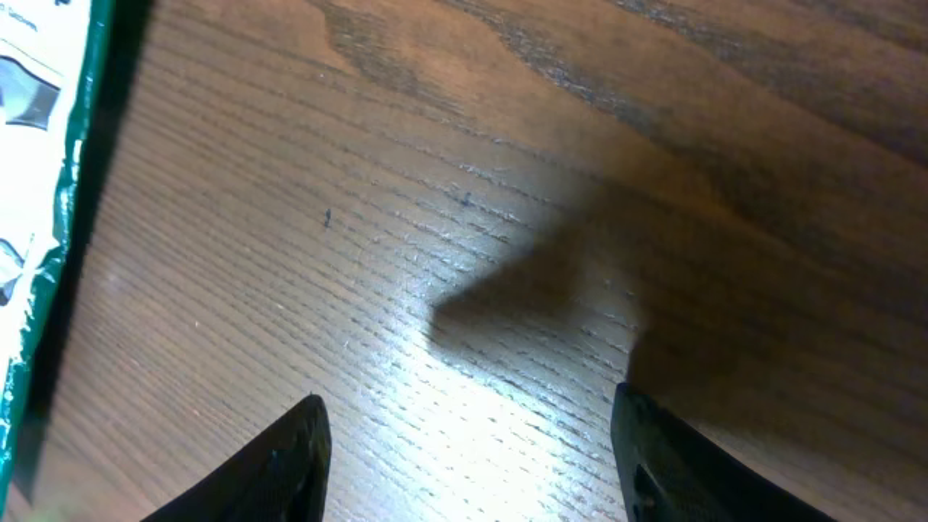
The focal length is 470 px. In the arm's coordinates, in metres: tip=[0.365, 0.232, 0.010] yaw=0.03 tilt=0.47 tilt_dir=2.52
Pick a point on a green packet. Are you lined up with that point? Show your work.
Green packet: pixel (52, 29)
Spot straight below the gripper: (491, 391)
Error right in the picture ≈ -0.112 m
Error up in the picture ≈ 0.088 m
Picture right, in the arm's axes = (cos(yaw), sin(yaw)) = (cos(0.03), sin(0.03)) = (1.000, 0.030)
Picture up, in the arm's axes = (-sin(yaw), cos(yaw)) = (-0.030, 1.000)
Move = error right × picture right + error up × picture up = -0.112 × (1.000, 0.030) + 0.088 × (-0.030, 1.000) = (-0.115, 0.085) m
Goal = tip + move = (0.365, 0.232) + (-0.115, 0.085) = (0.250, 0.317) m
Length of the move = √((-0.115)² + 0.085²) = 0.143 m
Lined up (within 0.02 m)? 0.143 ≥ 0.02, so no
